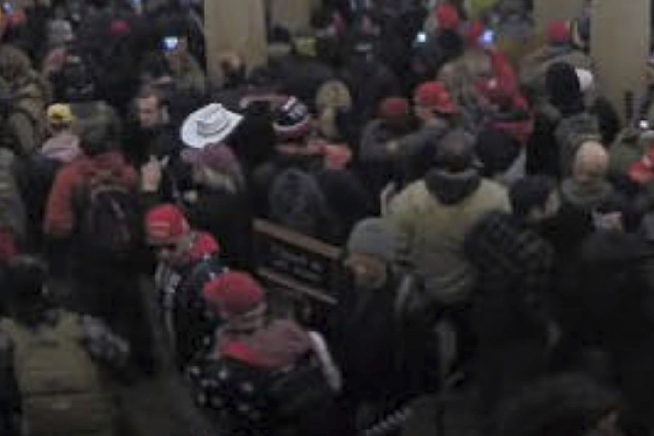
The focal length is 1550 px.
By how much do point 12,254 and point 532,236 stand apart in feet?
5.31

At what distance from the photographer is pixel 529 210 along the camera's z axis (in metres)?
4.89

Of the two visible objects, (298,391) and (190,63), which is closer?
(298,391)

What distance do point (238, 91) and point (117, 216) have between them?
1279 mm

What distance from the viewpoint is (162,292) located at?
4953mm

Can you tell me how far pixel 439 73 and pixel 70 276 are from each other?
75.4 inches

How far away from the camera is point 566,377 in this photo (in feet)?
15.5

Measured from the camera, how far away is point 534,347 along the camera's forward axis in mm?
4796

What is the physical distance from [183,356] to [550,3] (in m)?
6.27

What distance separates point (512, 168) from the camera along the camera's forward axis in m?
5.21

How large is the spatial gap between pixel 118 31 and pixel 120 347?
2.42 m

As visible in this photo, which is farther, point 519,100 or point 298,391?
point 519,100

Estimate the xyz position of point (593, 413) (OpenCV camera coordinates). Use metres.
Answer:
(0.81, 0.60, 4.71)

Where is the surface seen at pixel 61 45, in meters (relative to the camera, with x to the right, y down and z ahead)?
(-1.05, -0.68, 6.18)

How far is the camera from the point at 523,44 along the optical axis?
737cm

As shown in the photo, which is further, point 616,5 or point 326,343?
point 616,5

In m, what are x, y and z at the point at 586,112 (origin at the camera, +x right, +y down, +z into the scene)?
(1.04, -0.42, 6.19)

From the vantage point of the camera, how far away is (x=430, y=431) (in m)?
4.79

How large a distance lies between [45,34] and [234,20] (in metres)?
1.63

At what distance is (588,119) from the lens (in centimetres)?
603

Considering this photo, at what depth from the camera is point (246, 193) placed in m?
5.07

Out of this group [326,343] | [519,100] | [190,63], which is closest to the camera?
[326,343]

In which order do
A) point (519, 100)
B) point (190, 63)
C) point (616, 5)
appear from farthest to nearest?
1. point (616, 5)
2. point (190, 63)
3. point (519, 100)
